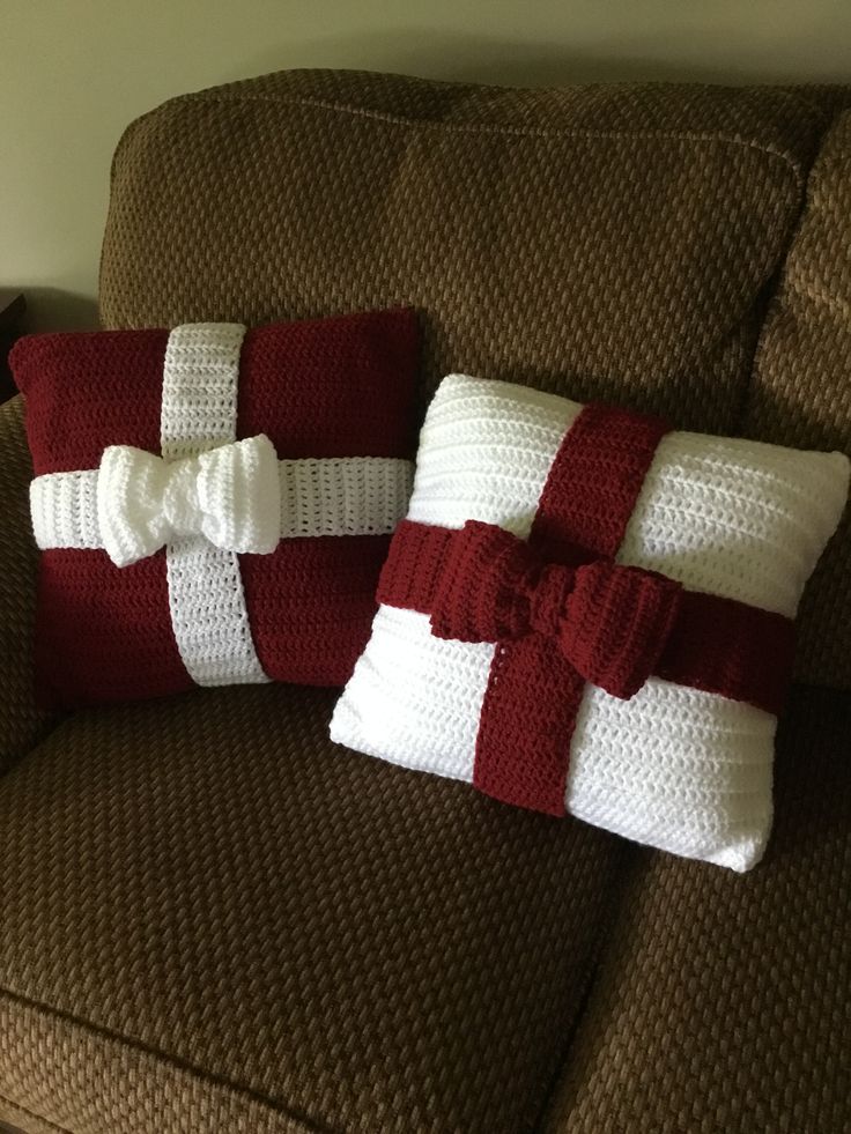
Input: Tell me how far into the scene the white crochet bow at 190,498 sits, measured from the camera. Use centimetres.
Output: About 138.0 centimetres
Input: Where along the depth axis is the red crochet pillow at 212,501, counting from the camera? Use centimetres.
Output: About 137.1 centimetres
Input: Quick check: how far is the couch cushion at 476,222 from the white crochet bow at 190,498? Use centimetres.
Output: About 37.4 centimetres
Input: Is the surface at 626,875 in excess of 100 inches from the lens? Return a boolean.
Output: False
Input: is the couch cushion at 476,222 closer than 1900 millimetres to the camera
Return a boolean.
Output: True
